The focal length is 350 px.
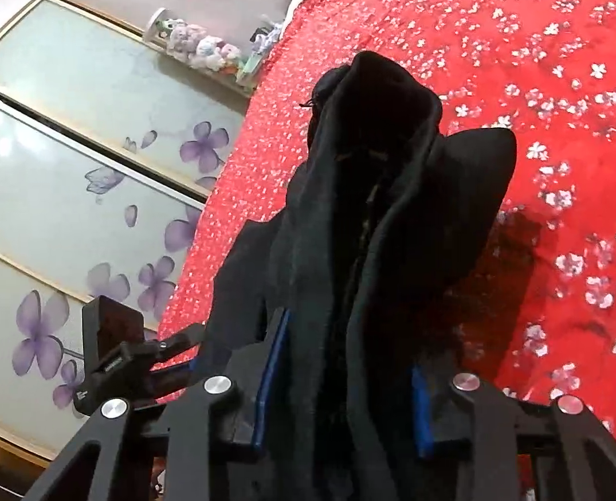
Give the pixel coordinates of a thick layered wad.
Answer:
[376,198]

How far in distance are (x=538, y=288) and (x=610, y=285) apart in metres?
0.030

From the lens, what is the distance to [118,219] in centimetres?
169.4

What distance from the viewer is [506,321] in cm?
11.6

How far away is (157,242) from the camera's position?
179.0 centimetres

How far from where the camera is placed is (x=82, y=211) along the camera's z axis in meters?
1.586

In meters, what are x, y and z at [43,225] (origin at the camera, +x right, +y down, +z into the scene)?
(-1.377, -0.098, 1.447)

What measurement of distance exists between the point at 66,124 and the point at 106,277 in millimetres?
919

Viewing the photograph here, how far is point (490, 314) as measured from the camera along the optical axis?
12.4 centimetres

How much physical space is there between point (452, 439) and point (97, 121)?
2207 millimetres

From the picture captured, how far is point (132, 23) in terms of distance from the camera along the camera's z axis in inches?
72.92

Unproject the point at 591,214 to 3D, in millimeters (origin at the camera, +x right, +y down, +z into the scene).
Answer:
(104, -12, 99)

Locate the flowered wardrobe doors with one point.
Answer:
(27, 211)

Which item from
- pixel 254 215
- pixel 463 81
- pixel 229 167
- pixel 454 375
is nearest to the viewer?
pixel 454 375

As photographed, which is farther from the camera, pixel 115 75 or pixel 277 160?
pixel 115 75

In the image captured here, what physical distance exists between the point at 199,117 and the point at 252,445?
229.3 cm

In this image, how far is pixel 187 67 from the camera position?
2095 mm

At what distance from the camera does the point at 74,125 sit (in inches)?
63.61

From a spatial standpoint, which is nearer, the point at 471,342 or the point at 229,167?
the point at 471,342
